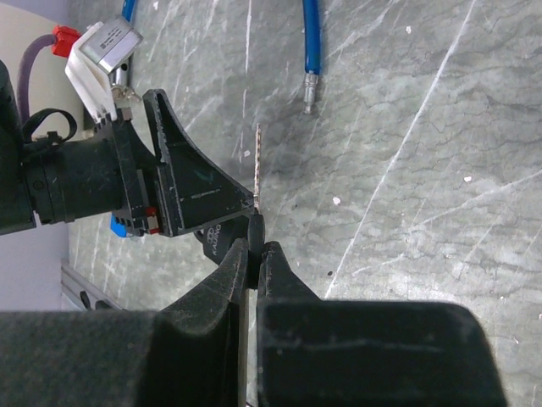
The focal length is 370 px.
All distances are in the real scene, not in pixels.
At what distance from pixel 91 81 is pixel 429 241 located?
0.257m

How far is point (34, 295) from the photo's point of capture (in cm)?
74.1

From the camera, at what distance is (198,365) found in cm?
4.9

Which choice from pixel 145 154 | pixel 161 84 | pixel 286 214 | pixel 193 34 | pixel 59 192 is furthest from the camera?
pixel 161 84

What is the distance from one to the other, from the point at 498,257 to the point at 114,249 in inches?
21.25

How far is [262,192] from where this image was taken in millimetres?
350

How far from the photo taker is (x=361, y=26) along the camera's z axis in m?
0.270

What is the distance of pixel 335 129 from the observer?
0.950ft

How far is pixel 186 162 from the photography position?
10.57 inches

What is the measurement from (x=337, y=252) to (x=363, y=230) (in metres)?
0.031

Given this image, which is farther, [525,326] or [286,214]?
[286,214]

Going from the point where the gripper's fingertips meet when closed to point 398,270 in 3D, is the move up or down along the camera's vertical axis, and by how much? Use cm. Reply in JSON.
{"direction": "down", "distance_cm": 3.0}

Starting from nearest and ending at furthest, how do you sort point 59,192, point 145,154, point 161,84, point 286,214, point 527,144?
point 527,144 → point 59,192 → point 145,154 → point 286,214 → point 161,84

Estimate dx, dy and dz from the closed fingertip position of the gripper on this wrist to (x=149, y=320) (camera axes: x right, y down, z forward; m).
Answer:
(-0.007, -0.007, -0.116)

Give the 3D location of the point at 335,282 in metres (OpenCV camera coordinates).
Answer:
(0.052, 0.064, 0.297)

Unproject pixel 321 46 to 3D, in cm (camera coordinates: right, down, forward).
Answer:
(4.1, -12.7, 29.5)

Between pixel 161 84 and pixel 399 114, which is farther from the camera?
pixel 161 84

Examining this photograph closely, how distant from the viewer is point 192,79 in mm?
419

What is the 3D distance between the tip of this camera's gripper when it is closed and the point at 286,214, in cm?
18.2

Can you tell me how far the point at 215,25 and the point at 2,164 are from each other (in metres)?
0.262

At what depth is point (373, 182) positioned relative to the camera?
270mm

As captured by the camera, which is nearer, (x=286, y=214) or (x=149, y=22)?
(x=286, y=214)

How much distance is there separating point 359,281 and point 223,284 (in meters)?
0.207

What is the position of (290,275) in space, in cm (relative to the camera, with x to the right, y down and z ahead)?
(0.5, 2.0, 10.1)

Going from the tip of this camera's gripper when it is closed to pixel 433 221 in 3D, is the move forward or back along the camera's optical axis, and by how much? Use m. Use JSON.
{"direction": "forward", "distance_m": 0.092}

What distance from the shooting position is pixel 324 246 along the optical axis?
0.303 metres

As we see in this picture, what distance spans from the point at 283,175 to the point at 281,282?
0.788 ft
